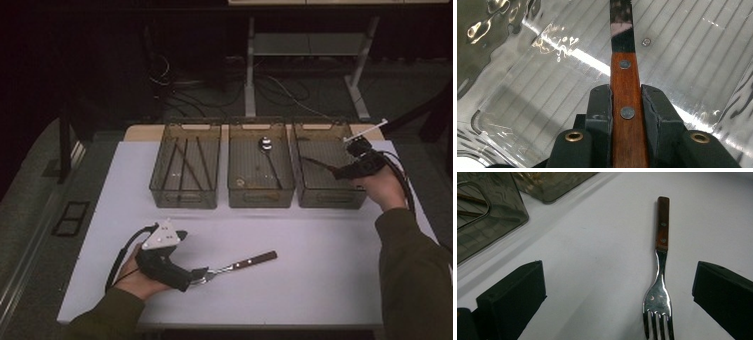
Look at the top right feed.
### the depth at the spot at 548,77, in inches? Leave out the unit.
6.6

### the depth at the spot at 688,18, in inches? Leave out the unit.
7.0

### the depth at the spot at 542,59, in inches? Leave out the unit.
6.7

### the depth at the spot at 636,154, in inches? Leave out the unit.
2.9

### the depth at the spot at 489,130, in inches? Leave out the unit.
6.2

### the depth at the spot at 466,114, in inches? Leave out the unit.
6.1

